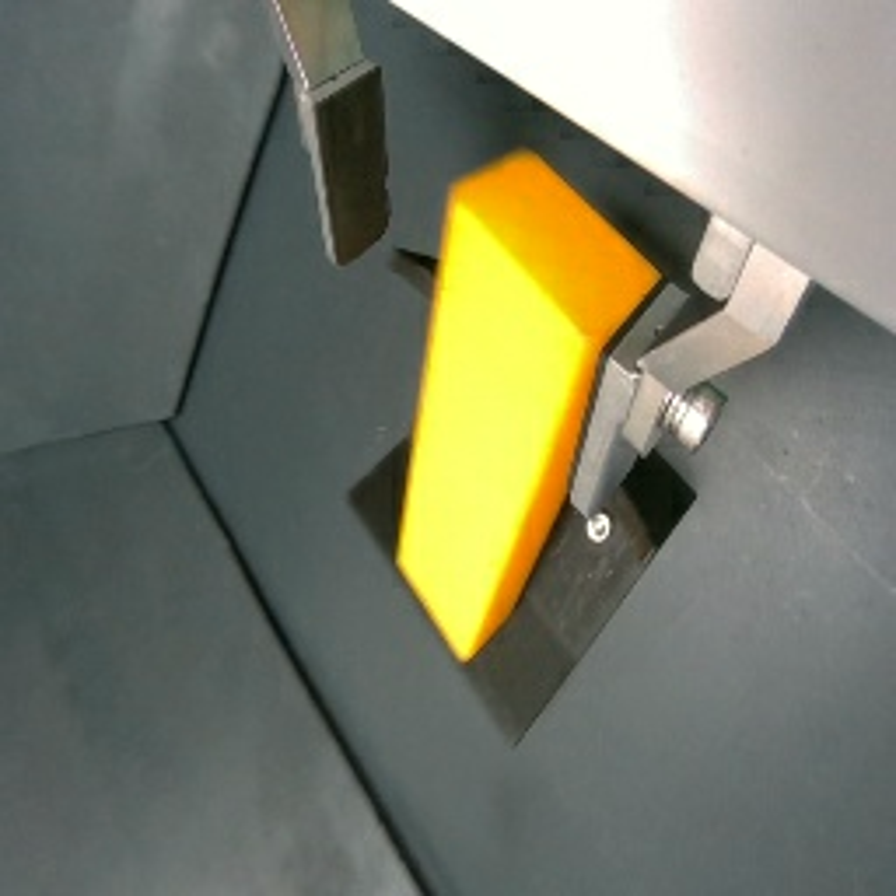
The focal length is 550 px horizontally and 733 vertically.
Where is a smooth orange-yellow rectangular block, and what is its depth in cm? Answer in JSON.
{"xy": [533, 285], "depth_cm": 12.9}
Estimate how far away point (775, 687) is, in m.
0.21
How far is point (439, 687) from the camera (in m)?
0.30
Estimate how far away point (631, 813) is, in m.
0.24
